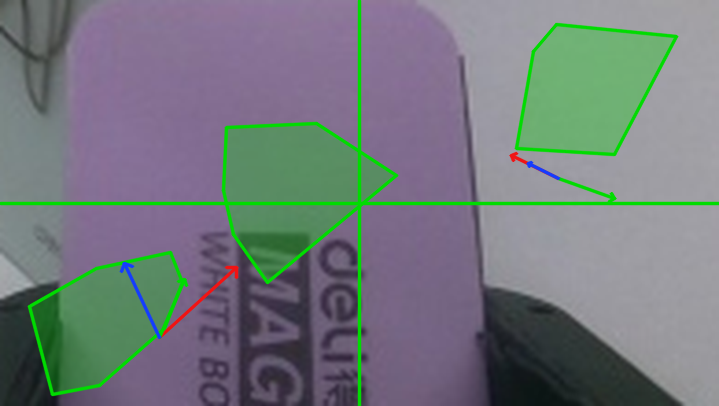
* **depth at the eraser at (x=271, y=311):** 8.5 cm
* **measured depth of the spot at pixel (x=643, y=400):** 7.5 cm
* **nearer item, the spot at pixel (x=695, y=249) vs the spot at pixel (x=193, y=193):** the spot at pixel (x=193, y=193)
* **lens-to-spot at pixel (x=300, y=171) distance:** 8.8 cm
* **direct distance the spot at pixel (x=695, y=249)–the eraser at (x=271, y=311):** 19.2 cm
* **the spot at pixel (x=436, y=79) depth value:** 9.6 cm
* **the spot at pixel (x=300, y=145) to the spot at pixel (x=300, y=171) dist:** 0.3 cm
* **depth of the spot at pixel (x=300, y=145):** 8.9 cm
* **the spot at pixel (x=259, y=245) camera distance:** 8.6 cm
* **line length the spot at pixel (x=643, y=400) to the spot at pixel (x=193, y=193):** 4.7 cm
